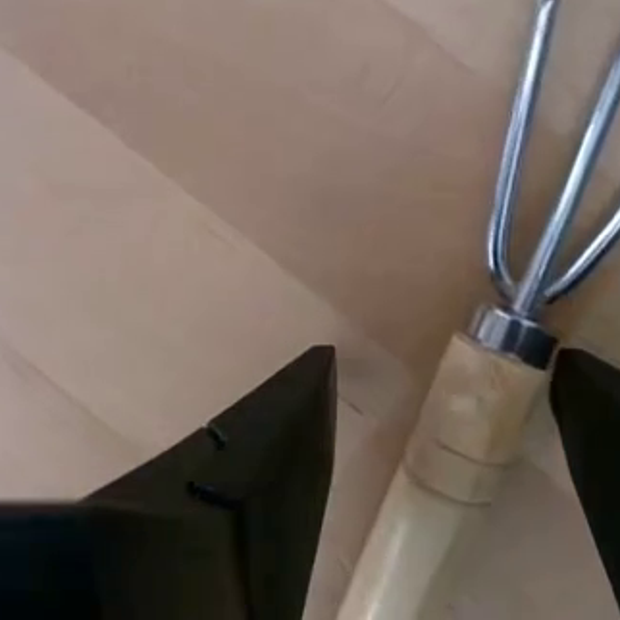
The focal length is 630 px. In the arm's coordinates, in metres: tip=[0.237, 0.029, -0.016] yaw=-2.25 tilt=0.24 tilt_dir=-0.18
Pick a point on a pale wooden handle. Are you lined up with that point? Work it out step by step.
Pale wooden handle: at (461, 447)
Going straight down, the gripper lands at: (456, 377)
Gap right in the picture ≈ 0.001 m
Gap up in the picture ≈ -0.008 m
Picture right, in the arm's axes = (cos(yaw), sin(yaw)) = (cos(-2.25), sin(-2.25)) = (-0.628, -0.778)
Picture up, in the arm's axes = (-sin(yaw), cos(yaw)) = (0.778, -0.628)
Move = gap right · picture right + gap up · picture up = 0.001 · (-0.628, -0.778) + (-0.008) · (0.778, -0.628) = (-0.007, 0.004) m
New position = tip + move = (0.237, 0.029) + (-0.007, 0.004) = (0.230, 0.033) m
Length of the move = √((-0.007)² + 0.004²) = 0.008 m
Lined up (within 0.02 m)? 0.008 < 0.02, so yes
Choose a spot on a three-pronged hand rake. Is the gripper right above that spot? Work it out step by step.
Three-pronged hand rake: at (592, 141)
Going straight down, the gripper lands at: (456, 377)
Gap right in the picture ≈ 0.021 m
Gap up in the picture ≈ 0.040 m
Picture right, in the arm's axes = (cos(yaw), sin(yaw)) = (cos(-2.25), sin(-2.25)) = (-0.628, -0.778)
Picture up, in the arm's axes = (-sin(yaw), cos(yaw)) = (0.778, -0.628)
Move = gap right · picture right + gap up · picture up = 0.021 · (-0.628, -0.778) + 0.040 · (0.778, -0.628) = (0.018, -0.041) m
New position = tip + move = (0.237, 0.029) + (0.018, -0.041) = (0.255, -0.012) m
Length of the move = √(0.018² + (-0.041)²) = 0.045 m
Lined up (within 0.02 m)? 0.045 ≥ 0.02, so no
